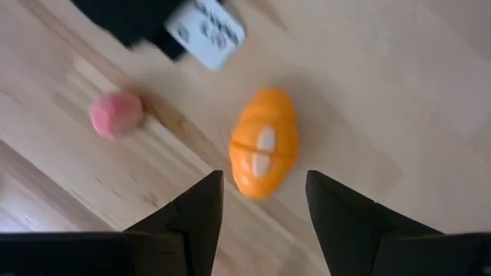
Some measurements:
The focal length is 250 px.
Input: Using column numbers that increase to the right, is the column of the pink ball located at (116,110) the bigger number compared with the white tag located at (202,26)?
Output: No.
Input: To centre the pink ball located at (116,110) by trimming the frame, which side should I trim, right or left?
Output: Right.
